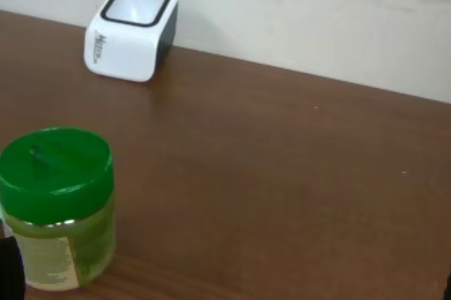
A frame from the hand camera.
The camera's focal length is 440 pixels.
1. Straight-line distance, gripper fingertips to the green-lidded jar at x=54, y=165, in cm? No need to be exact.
Distance is 19 cm.
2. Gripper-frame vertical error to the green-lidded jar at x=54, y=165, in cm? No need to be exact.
Shift 7 cm down.
